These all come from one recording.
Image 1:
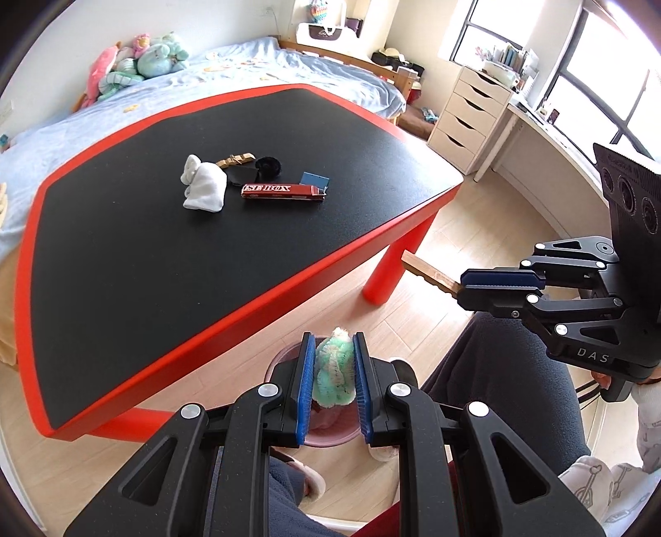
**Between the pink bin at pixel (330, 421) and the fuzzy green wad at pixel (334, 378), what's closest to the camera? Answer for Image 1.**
the fuzzy green wad

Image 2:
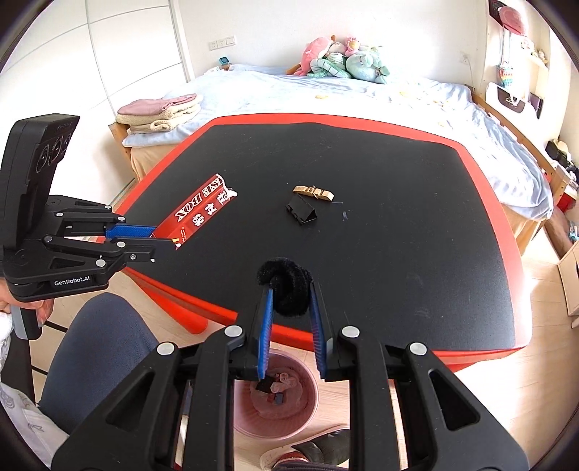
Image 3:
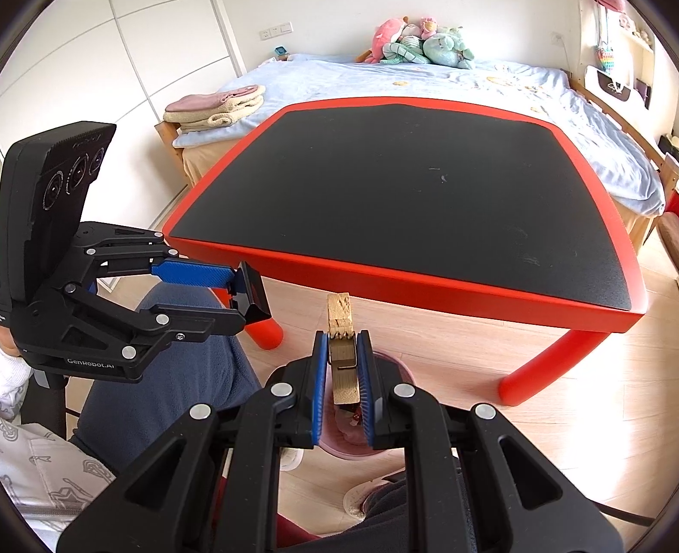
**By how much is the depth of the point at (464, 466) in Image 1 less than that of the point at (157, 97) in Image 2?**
125.6 centimeters

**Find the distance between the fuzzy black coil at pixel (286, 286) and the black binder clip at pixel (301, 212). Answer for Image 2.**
about 18.0 centimeters

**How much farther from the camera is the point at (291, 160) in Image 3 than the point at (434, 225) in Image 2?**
14.4 centimeters

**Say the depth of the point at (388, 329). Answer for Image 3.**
about 70.6 centimeters

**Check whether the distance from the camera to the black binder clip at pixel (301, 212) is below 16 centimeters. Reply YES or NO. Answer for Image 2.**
NO

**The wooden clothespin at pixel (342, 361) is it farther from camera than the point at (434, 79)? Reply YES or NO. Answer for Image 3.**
NO

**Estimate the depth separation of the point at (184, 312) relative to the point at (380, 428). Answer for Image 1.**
about 11.9 centimeters

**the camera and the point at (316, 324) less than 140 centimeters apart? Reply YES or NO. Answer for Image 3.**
YES

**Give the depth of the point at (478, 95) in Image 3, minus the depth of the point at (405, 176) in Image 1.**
32.0 centimeters

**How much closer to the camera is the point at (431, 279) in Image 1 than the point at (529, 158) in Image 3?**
16.3 centimeters

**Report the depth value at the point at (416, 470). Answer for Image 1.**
about 4.6 centimeters

